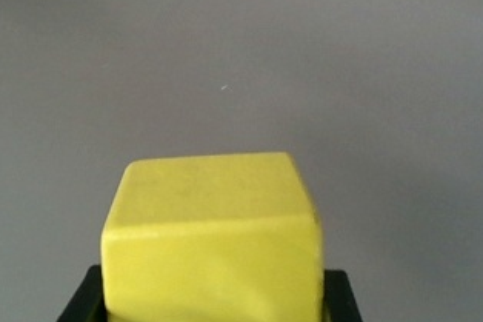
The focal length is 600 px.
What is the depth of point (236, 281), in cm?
14.3
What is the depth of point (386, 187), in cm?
42.1
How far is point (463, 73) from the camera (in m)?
0.390
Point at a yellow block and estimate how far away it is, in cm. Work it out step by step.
Position in the image: (213, 239)
Edge pixels: (104, 294), (322, 274)
Size in the image = √((322 - 104)² + (294 - 274)²) = 219 px
Physical size ≈ 5.2 cm
Depth = focal length · physical size / size in the image = 600 · 5.2 / 219 = 14.2 cm
